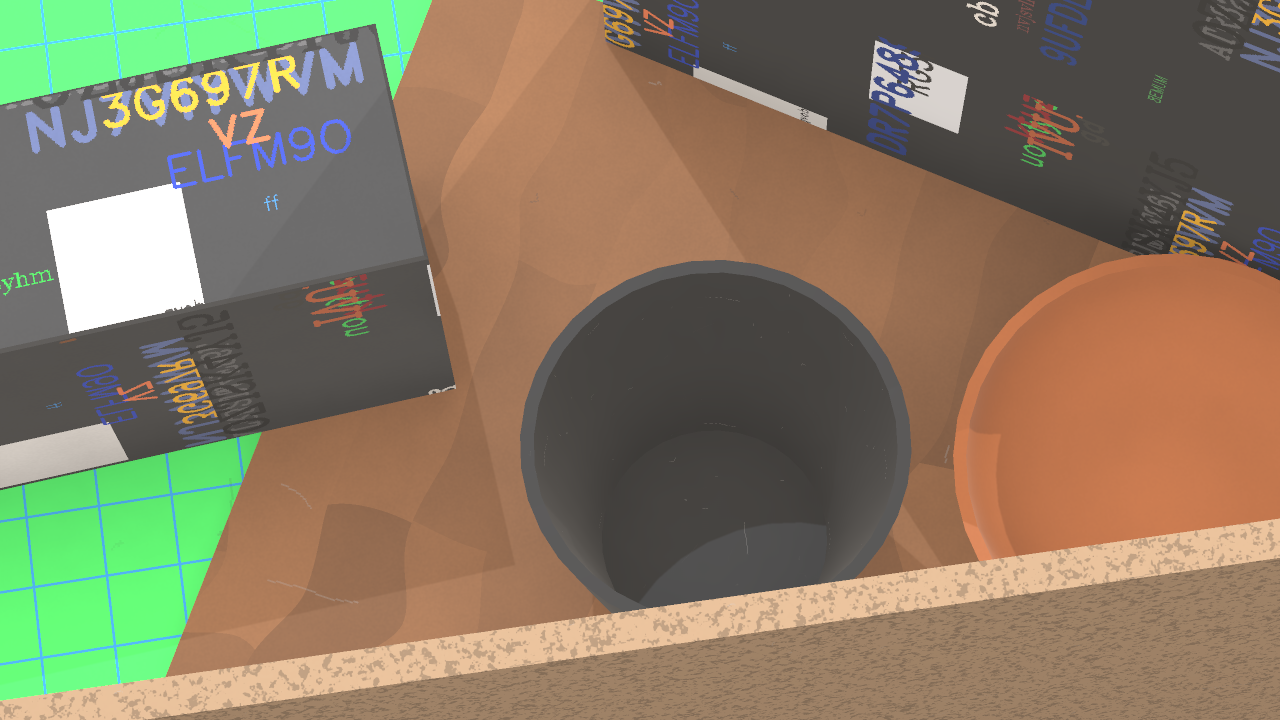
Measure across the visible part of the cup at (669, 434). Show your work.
Physical size ≈ 8.4 cm
Edge pixels: (521, 455), (904, 401)
Size in the image = √((904 - 521)² + (455 - 401)²) = 387 px
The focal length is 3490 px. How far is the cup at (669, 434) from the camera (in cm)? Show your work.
Distance = focal length · physical size / size in the image = 3490 · 8.4 / 387 = 75.8 cm
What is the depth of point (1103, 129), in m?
0.80
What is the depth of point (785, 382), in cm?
80.8
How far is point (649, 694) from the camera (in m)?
0.63
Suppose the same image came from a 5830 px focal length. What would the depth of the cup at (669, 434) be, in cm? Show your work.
Distance = focal length · physical size / size in the image = 5830 · 8.4 / 387 = 126.5 cm
